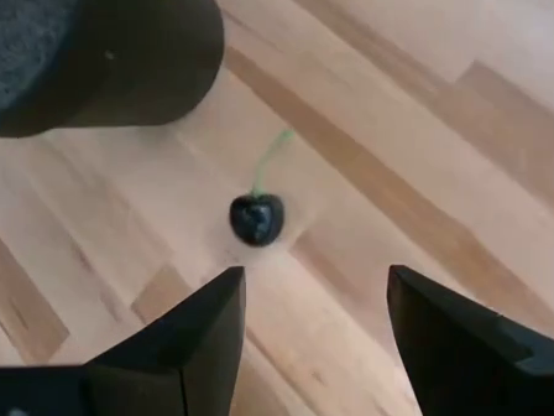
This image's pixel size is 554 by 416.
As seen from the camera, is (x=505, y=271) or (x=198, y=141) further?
(x=198, y=141)

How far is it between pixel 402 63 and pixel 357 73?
19mm

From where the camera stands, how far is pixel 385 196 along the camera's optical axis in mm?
174

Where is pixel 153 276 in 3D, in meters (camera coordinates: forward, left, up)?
(0.219, 0.067, -0.037)

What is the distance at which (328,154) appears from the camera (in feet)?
0.60

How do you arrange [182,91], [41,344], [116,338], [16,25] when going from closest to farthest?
1. [16,25]
2. [182,91]
3. [116,338]
4. [41,344]

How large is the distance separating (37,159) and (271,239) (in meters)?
0.17

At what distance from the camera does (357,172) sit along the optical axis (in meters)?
0.18

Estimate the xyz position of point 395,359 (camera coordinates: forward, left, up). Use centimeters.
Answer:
(17.3, -5.2, -6.6)

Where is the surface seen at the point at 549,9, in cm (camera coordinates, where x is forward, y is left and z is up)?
(15.2, -10.5, 7.6)

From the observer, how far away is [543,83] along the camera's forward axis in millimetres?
153

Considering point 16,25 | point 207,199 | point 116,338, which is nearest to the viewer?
point 16,25

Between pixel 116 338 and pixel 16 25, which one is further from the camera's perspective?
pixel 116 338

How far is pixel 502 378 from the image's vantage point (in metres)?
0.06

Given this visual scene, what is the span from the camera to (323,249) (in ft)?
0.61

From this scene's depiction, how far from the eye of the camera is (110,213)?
0.23m

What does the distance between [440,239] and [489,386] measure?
0.11 metres

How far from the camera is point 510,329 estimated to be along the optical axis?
67mm

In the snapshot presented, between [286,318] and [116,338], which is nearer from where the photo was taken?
[286,318]

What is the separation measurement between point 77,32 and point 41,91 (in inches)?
0.79

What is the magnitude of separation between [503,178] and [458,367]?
11.4 cm

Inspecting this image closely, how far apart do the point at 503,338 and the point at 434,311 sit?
1.5cm

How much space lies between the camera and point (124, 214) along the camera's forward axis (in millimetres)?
225
